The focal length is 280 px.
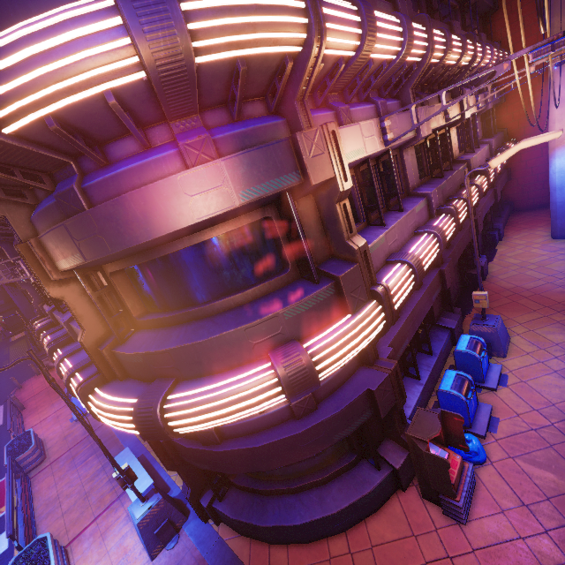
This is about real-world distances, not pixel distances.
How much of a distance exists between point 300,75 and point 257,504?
8.53 metres

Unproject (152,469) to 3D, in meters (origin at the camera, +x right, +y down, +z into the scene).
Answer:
(-4.39, 6.29, 9.52)

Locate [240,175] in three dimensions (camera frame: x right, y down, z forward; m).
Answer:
(-0.57, -1.46, 3.85)

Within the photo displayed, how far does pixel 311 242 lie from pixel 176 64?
9.91 feet

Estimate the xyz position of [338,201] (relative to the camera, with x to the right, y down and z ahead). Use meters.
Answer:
(0.93, -1.35, 4.71)

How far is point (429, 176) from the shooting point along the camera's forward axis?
993 cm

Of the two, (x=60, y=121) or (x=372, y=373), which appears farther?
(x=372, y=373)

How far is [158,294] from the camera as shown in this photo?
17.0ft

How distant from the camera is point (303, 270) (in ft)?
16.5

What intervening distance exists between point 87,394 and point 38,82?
17.2 feet

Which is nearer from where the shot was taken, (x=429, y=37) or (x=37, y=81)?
(x=37, y=81)

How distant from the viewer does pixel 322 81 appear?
16.8 feet

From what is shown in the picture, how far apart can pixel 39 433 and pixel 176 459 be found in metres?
13.0

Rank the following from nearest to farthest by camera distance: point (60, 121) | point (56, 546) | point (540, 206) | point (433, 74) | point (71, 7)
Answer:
1. point (71, 7)
2. point (60, 121)
3. point (56, 546)
4. point (433, 74)
5. point (540, 206)

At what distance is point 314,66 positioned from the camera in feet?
13.7

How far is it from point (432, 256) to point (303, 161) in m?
4.62

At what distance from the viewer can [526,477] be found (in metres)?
5.88

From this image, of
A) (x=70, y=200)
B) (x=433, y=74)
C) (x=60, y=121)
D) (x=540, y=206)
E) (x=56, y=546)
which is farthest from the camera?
(x=540, y=206)

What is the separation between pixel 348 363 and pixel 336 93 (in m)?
5.55

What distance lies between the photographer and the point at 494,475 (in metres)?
6.10

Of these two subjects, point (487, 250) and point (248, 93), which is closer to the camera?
point (248, 93)

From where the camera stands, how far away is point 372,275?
5.19 metres

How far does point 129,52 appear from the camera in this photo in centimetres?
291
